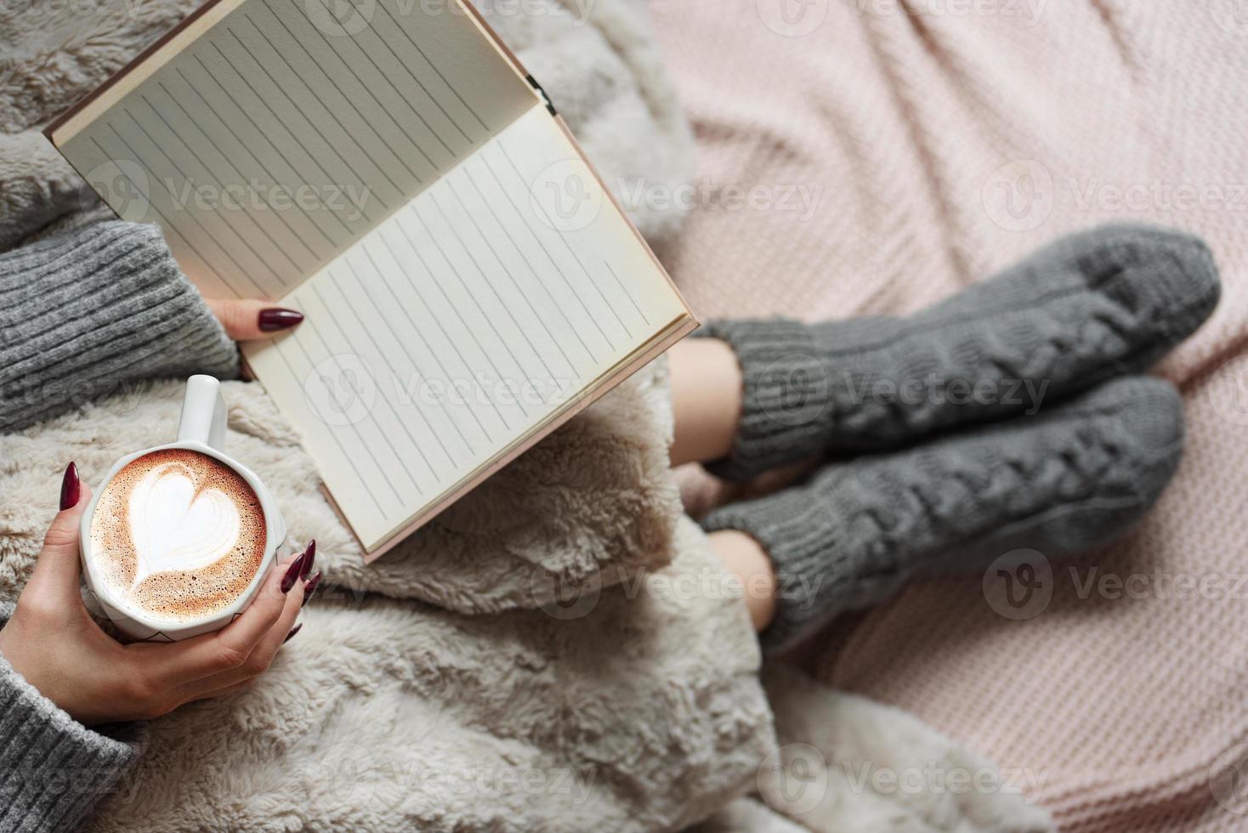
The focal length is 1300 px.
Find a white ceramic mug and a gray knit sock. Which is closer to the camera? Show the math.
White ceramic mug: pixel (208, 443), depth ≈ 54.8 cm
Gray knit sock: pixel (967, 349), depth ≈ 80.6 cm
Depths: 54.8 < 80.6
Closer to the camera: white ceramic mug
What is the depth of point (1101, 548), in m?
0.842
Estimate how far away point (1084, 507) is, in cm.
81.3
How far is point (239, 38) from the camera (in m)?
0.581
